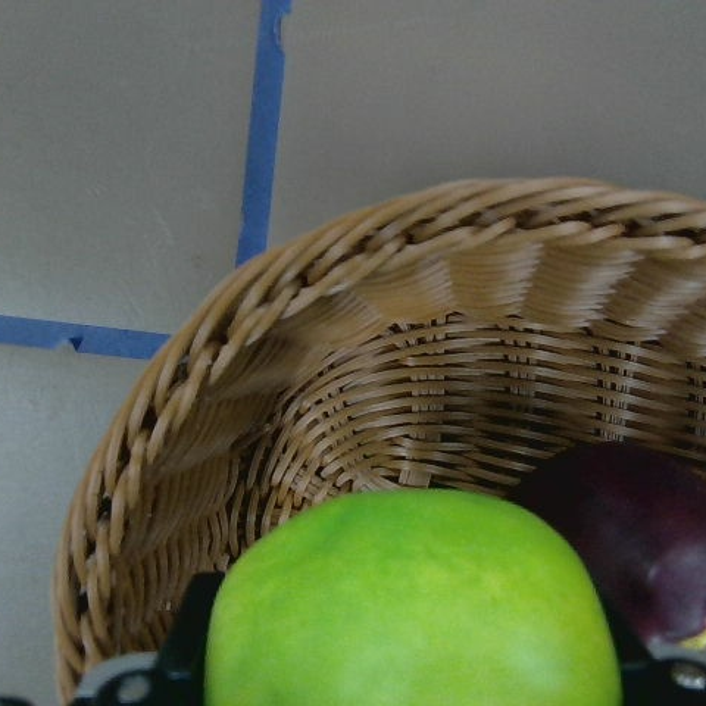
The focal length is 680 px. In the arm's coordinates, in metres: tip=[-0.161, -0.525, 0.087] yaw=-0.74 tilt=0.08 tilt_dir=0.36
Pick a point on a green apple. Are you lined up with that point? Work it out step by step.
Green apple: at (414, 603)
Where the gripper would land: (385, 599)
Offset right in the image: about 0.001 m
Offset up in the image: about 0.013 m
Image right, in the arm's axes = (cos(yaw), sin(yaw)) = (cos(-0.74), sin(-0.74)) = (0.738, -0.674)
Image up, in the arm's axes = (-sin(yaw), cos(yaw)) = (0.674, 0.738)
Move = offset right * image right + offset up * image up = 0.001 * (0.738, -0.674) + 0.013 * (0.674, 0.738) = (0.010, 0.009) m
New position = tip + move = (-0.161, -0.525) + (0.010, 0.009) = (-0.151, -0.516) m
Length of the move = sqrt(0.010^2 + 0.009^2) = 0.013 m
Lined up (within 0.02 m)? 0.013 < 0.02, so yes
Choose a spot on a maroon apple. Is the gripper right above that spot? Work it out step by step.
Maroon apple: at (664, 552)
Where the gripper would land: (385, 599)
Offset right in the image: about 0.071 m
Offset up in the image: about 0.005 m
Image right, in the arm's axes = (cos(yaw), sin(yaw)) = (cos(-0.74), sin(-0.74)) = (0.738, -0.674)
Image up, in the arm's axes = (-sin(yaw), cos(yaw)) = (0.674, 0.738)
Move = offset right * image right + offset up * image up = 0.071 * (0.738, -0.674) + 0.005 * (0.674, 0.738) = (0.056, -0.044) m
New position = tip + move = (-0.161, -0.525) + (0.056, -0.044) = (-0.105, -0.569) m
Length of the move = sqrt(0.056^2 + (-0.044)^2) = 0.071 m
Lined up (within 0.02 m)? 0.071 >= 0.02, so no
